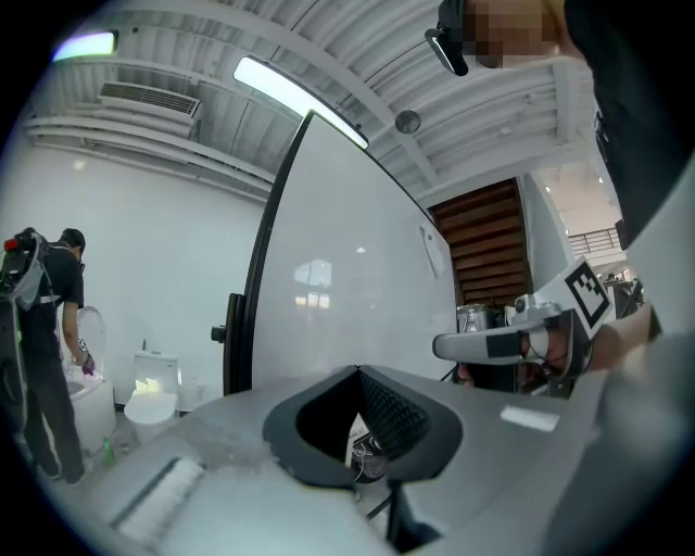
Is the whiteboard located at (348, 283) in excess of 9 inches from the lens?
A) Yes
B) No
A

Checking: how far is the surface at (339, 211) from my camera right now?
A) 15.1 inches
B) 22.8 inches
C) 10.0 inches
A

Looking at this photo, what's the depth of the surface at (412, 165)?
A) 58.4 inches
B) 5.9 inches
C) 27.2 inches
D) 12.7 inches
A

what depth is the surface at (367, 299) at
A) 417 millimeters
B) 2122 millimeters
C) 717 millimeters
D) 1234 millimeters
A

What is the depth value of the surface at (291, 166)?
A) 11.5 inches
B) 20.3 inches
A

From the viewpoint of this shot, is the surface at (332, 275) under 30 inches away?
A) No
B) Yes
B

